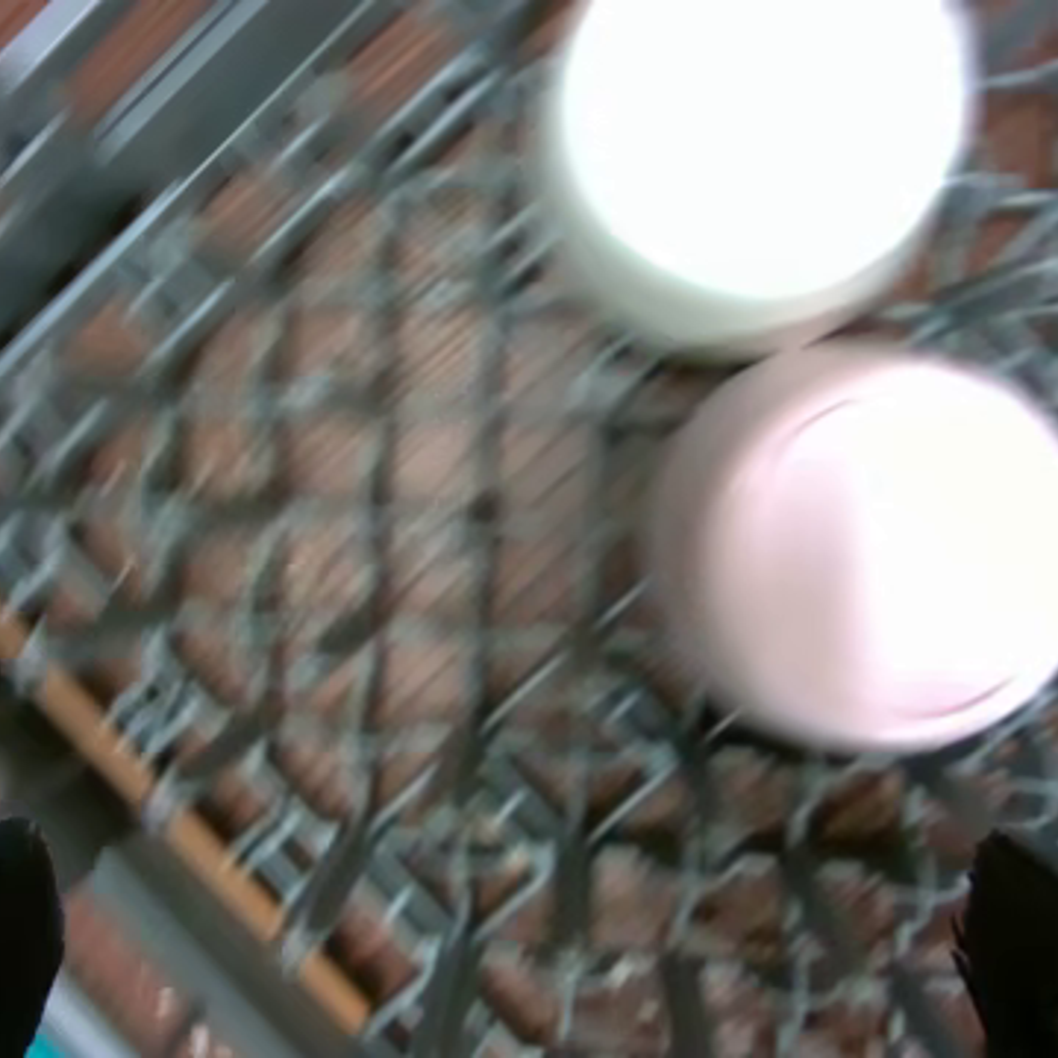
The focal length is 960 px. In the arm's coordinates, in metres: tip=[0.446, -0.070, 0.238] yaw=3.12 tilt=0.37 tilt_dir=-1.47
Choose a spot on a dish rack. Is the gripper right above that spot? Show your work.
Dish rack: pixel (315, 559)
Where the gripper would land: (545, 587)
Error right in the picture ≈ -0.080 m
Error up in the picture ≈ 0.008 m
Picture right, in the arm's axes = (cos(yaw), sin(yaw)) = (cos(3.12), sin(3.12)) = (-1.000, 0.022)
Picture up, in the arm's axes = (-sin(yaw), cos(yaw)) = (-0.022, -1.000)
Move = error right × picture right + error up × picture up = -0.080 × (-1.000, 0.022) + 0.008 × (-0.022, -1.000) = (0.080, -0.010) m
Goal = tip + move = (0.446, -0.070) + (0.080, -0.010) = (0.526, -0.080) m
Distance to move = √(0.080² + (-0.010)²) = 0.081 m
Lined up (within 0.02 m)? 0.081 ≥ 0.02, so no
